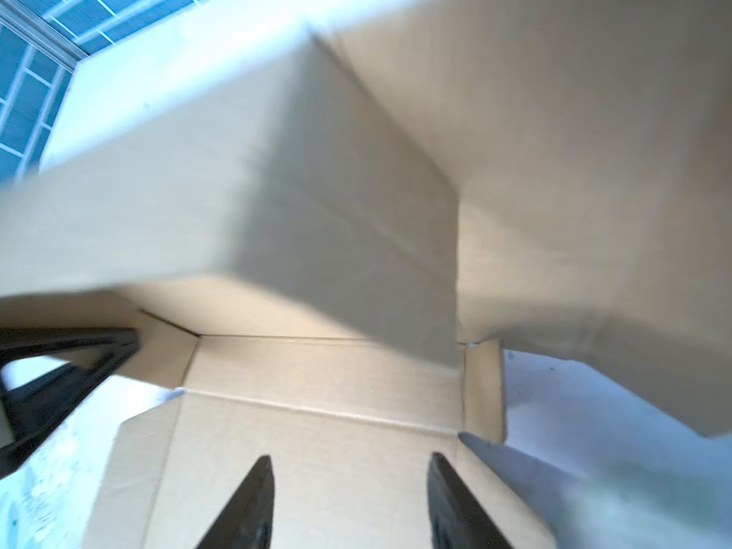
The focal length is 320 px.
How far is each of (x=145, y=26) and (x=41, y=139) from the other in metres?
0.271

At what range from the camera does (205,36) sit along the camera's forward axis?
36.3 centimetres

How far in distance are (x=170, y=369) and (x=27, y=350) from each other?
97 mm

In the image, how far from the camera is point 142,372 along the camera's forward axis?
0.198 meters

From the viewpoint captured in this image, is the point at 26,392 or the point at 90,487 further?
the point at 90,487

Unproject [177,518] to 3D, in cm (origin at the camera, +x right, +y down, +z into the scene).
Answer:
(-12.7, 15.3, 19.8)

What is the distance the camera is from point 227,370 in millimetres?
214

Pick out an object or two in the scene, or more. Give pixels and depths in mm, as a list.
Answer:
- box (327, 423): 176 mm

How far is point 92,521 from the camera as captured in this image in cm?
22.5

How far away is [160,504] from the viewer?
0.680 ft

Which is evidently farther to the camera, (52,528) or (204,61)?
(204,61)

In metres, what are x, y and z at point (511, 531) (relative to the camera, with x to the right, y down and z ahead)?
(0.060, 0.101, 0.132)

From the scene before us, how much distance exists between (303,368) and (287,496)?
0.219ft

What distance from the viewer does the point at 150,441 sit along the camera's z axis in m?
0.225

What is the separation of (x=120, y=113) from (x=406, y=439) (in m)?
0.506

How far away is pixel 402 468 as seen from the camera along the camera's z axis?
0.155m

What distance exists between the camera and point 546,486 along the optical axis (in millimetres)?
133

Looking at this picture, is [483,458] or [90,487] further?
[90,487]
